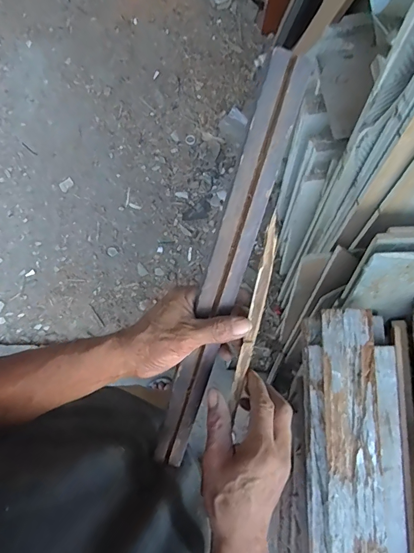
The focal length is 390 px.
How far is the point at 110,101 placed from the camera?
1.593 metres

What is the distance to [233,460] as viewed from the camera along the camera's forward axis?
35.8cm

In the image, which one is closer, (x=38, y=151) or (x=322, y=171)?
(x=322, y=171)

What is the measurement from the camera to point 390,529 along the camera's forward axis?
675mm

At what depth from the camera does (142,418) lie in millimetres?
548

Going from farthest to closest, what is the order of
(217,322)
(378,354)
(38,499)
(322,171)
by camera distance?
(322,171)
(378,354)
(217,322)
(38,499)

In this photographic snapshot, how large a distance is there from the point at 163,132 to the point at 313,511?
4.513ft

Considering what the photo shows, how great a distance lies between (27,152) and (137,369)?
1423 mm

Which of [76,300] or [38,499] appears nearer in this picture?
[38,499]

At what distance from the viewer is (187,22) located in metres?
1.689

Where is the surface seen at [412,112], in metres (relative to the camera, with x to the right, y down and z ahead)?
(0.309, -0.246, 0.582)

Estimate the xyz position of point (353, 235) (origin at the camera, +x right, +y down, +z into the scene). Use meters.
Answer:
(0.316, -0.087, 0.833)

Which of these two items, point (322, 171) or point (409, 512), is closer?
point (409, 512)

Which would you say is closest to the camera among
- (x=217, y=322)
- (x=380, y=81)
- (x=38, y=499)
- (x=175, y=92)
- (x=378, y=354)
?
(x=38, y=499)

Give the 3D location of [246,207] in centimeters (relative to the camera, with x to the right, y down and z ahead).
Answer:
(3.7, -6.6, 36.6)

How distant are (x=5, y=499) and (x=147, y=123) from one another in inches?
60.53

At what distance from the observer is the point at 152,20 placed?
1.676 meters

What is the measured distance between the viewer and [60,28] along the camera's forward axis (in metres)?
1.667

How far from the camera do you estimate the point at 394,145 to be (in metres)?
0.632

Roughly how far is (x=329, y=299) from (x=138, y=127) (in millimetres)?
1068

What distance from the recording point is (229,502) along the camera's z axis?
0.350 metres

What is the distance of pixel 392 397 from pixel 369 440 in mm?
93

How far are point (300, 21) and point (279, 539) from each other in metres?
1.481
